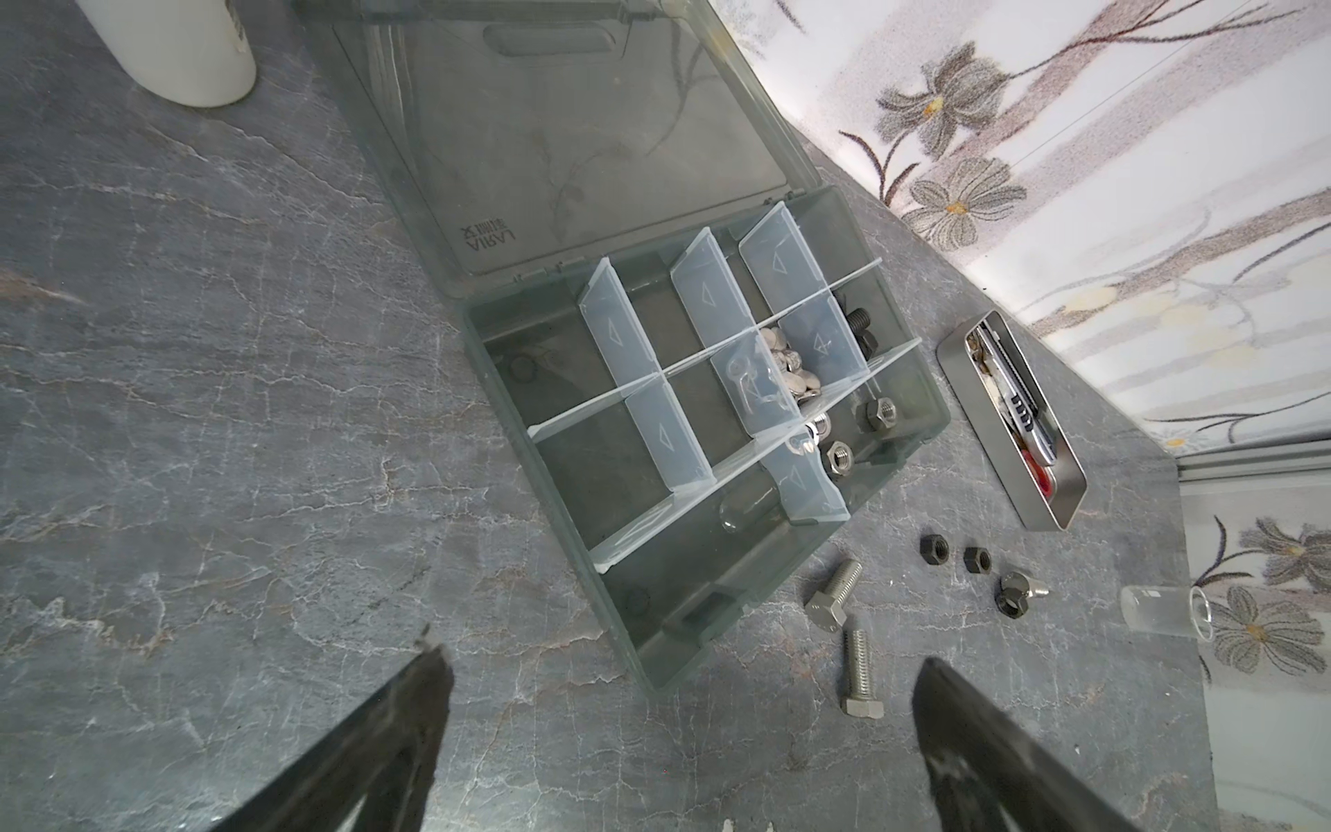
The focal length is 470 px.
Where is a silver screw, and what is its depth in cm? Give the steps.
Pixel: (825, 608)
Edges: (816, 624), (862, 565)
Size in the image = sqrt((862 - 816)^2 + (624 - 565)^2) = 75 px
Real size: about 5.3 cm
Distance = focal length * real size / size in the image = 470 * 5.3 / 75 = 33.2 cm
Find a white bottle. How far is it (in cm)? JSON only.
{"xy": [177, 44], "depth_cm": 19.8}
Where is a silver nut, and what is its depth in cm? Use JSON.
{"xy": [880, 411], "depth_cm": 39.1}
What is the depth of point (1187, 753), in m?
0.508
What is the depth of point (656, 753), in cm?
25.6
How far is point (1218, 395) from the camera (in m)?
0.605
